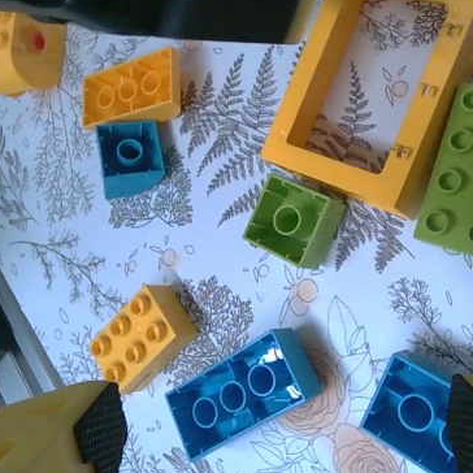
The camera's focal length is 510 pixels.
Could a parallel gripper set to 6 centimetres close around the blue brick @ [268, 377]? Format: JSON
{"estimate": true}
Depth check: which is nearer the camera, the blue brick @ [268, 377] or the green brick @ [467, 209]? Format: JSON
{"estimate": "green brick"}
